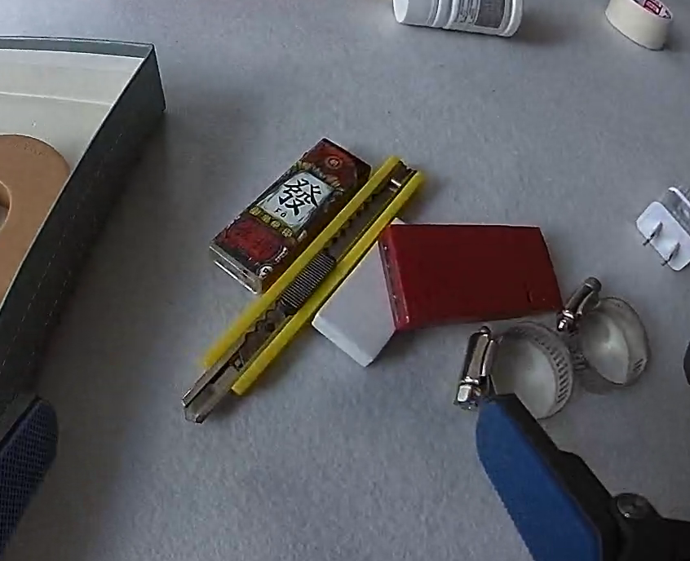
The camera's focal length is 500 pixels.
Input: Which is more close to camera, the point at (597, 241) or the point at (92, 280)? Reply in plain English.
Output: The point at (92, 280) is nearer.
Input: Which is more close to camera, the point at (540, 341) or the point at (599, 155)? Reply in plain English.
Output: The point at (540, 341) is nearer.
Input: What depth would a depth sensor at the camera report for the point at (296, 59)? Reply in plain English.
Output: It's roughly 23.4 centimetres from the lens.
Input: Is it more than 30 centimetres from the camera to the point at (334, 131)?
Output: no
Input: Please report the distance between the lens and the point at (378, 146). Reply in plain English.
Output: About 21.1 centimetres from the camera.
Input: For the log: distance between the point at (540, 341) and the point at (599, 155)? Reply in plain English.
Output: Just about 11.8 centimetres.
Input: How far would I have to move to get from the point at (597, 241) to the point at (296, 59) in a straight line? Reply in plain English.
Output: roughly 16.8 centimetres
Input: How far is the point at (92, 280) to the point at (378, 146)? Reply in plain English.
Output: ~12.9 centimetres
